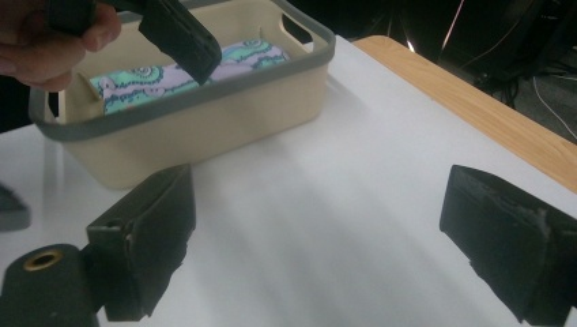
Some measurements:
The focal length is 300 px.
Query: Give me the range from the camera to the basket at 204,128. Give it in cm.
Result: ~26.5 centimetres
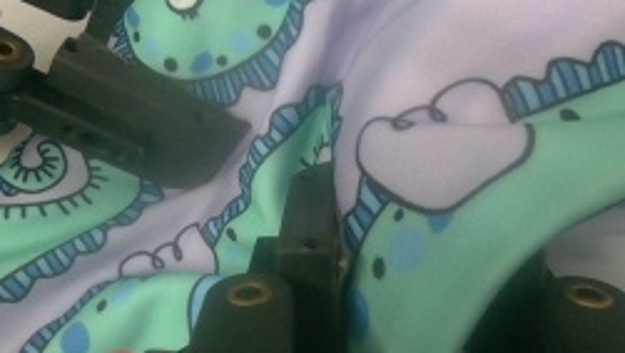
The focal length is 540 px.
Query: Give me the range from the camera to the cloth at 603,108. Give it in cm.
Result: ~7.6 centimetres
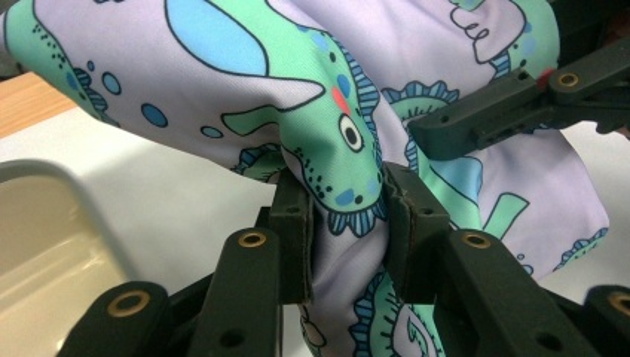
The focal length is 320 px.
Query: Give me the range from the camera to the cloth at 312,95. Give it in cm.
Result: ~7.3 centimetres
